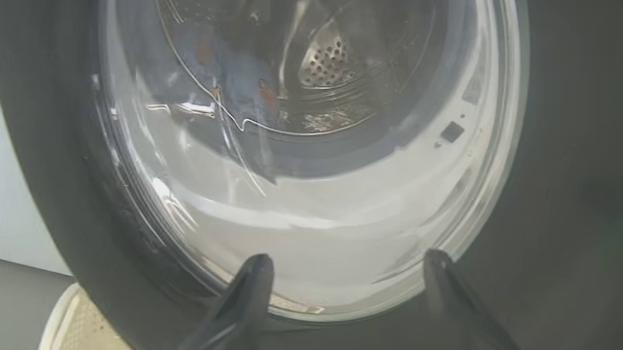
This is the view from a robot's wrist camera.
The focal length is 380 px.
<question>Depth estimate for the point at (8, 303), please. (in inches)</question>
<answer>18.6</answer>
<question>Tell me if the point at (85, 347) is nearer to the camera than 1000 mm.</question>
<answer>Yes.</answer>
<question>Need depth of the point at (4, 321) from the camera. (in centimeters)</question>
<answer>45.5</answer>
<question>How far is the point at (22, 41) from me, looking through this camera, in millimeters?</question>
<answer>284</answer>
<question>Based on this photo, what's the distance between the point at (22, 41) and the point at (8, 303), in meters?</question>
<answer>0.347</answer>
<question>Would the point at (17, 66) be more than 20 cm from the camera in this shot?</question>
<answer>Yes.</answer>
